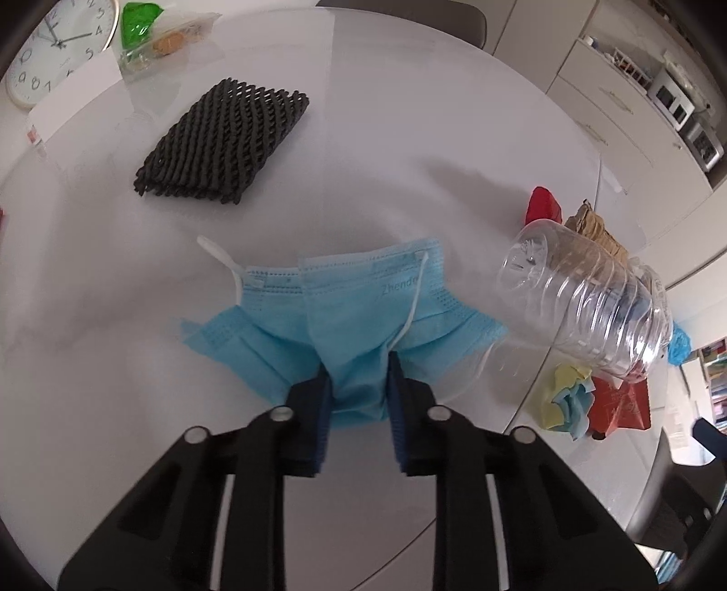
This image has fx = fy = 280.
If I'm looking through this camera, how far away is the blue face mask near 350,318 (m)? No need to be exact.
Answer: Close to 0.11 meters.
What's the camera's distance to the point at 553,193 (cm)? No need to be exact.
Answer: 21 centimeters or so.
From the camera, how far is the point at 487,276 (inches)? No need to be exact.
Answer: Depth: 6 inches.
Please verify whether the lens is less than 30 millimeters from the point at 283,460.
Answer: no
